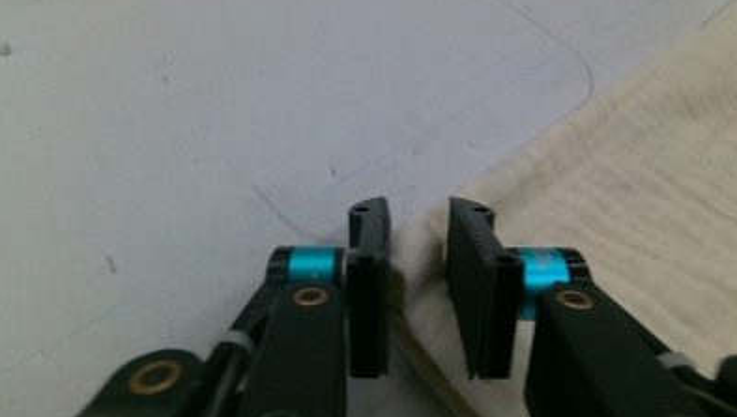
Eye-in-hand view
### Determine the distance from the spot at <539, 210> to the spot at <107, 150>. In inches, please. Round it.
5 inches.

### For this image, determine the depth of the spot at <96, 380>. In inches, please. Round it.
4 inches.

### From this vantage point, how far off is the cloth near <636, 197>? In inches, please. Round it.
5 inches.

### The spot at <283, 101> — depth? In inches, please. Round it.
6 inches.

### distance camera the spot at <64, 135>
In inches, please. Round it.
5 inches.

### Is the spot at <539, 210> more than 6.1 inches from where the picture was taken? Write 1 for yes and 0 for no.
0

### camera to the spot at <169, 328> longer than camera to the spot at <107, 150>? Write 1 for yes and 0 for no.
0

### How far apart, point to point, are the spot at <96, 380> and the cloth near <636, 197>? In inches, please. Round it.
6 inches.

